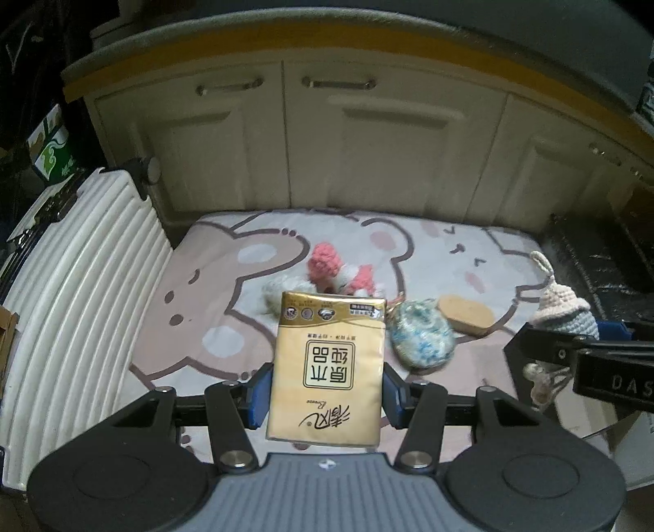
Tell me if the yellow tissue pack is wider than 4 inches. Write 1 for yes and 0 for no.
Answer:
0
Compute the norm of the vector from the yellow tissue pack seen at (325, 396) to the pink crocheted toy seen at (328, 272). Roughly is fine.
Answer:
around 12 inches
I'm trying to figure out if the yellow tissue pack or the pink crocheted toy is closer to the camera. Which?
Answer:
the yellow tissue pack
